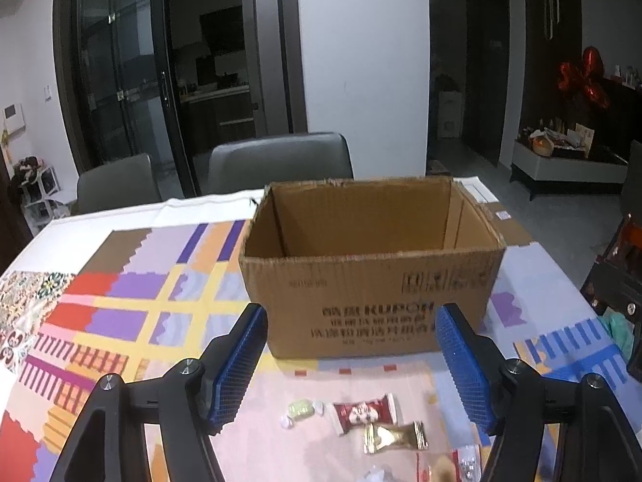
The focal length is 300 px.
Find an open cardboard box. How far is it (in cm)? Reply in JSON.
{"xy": [374, 274], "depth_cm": 23.7}
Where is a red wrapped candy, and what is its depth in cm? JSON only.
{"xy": [365, 412], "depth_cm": 24.4}
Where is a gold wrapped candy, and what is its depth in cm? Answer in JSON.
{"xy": [394, 437], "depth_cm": 22.7}
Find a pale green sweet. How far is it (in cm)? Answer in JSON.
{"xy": [302, 409], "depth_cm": 25.5}
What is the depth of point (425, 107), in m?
1.333
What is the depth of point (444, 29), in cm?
281.6
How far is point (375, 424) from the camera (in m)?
0.240
